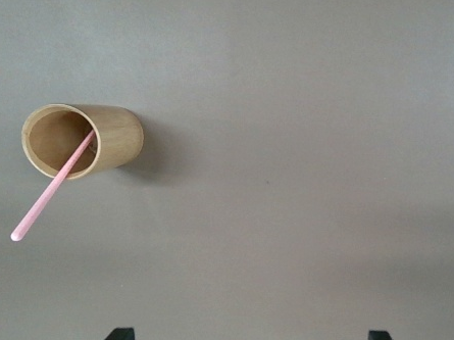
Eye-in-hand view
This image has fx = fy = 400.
[request] Suppose a robot drags the tan cup a little to the right. Relative to the image, is that toward the centre or away from the centre?
1) away from the centre
2) toward the centre
[reply] 2
[request] Which direction in the camera image, right or left, would you advise sending the gripper so it ends up nearer the tan cup?
1) left
2) right
[reply] 1
